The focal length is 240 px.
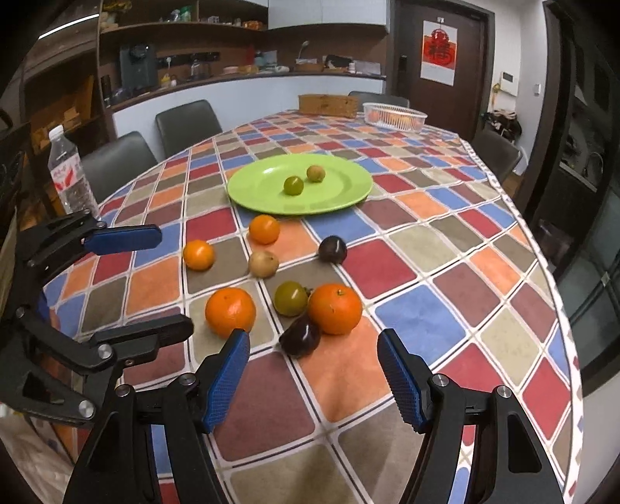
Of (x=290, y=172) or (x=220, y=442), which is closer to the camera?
(x=220, y=442)

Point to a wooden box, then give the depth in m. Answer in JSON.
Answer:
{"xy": [328, 105], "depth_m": 0.856}

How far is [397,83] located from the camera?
1.68 metres

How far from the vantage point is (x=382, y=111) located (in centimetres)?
71.6

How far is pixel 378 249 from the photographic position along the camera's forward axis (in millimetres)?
256

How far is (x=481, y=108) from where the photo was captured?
140.5 centimetres

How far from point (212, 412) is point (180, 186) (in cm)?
44.2

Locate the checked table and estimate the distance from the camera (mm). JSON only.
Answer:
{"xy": [446, 271], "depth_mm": 231}

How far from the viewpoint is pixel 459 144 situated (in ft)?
2.31

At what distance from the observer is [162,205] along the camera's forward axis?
34.1 cm

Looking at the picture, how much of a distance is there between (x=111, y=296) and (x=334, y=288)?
251 millimetres

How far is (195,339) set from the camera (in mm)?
176

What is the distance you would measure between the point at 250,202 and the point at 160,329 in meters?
0.23

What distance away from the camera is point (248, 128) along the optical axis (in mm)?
729

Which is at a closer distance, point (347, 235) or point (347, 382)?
point (347, 382)

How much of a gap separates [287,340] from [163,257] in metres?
0.19

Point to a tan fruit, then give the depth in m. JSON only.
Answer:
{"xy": [264, 264], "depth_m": 0.210}

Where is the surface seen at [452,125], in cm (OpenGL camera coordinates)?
(137.3, 141.0, -176.5)

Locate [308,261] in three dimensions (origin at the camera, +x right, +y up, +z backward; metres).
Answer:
(-0.005, 0.006, -0.241)

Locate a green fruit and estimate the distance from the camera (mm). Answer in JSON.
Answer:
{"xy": [293, 185], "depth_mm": 321}

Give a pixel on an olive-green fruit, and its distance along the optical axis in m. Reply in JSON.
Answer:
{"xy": [291, 299], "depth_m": 0.183}

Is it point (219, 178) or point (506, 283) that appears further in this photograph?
point (219, 178)

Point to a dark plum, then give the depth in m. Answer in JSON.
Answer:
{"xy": [301, 337], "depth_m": 0.159}
